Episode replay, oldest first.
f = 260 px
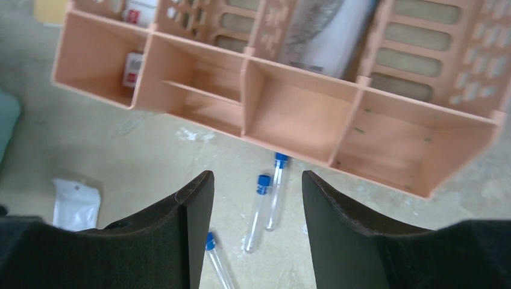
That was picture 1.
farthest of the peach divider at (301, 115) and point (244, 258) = point (244, 258)
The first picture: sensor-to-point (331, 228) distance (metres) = 0.09
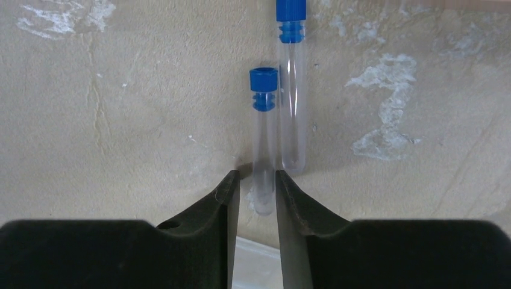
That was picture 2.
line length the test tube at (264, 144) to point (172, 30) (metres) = 0.07
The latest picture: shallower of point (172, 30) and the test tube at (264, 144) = point (172, 30)
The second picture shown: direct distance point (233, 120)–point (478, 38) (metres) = 0.12
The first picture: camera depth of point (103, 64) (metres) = 0.26
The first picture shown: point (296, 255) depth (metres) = 0.27
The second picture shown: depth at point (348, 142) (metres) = 0.14
